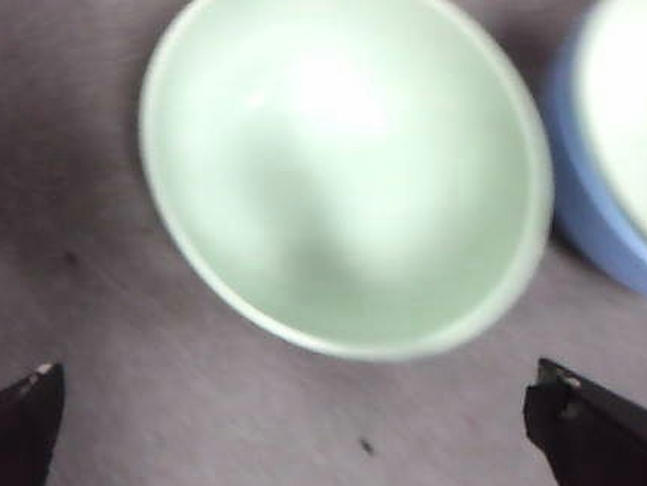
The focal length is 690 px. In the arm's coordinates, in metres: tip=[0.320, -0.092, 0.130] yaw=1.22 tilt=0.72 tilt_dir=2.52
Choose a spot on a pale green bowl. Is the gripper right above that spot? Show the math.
Pale green bowl: at (344, 145)
Going straight down, the gripper lands at: (223, 432)
Gap right in the picture ≈ 0.045 m
Gap up in the picture ≈ 0.111 m
Picture right, in the arm's axes = (cos(yaw), sin(yaw)) = (cos(1.22), sin(1.22)) = (0.344, 0.939)
Picture up, in the arm's axes = (-sin(yaw), cos(yaw)) = (-0.939, 0.344)
Move = gap right · picture right + gap up · picture up = 0.045 · (0.344, 0.939) + 0.111 · (-0.939, 0.344) = (-0.089, 0.080) m
Target = tip + move = (0.320, -0.092) + (-0.089, 0.080) = (0.231, -0.012) m
Distance to move = √((-0.089)² + 0.080²) = 0.120 m
Lined up (within 0.02 m)? 0.120 ≥ 0.02, so no
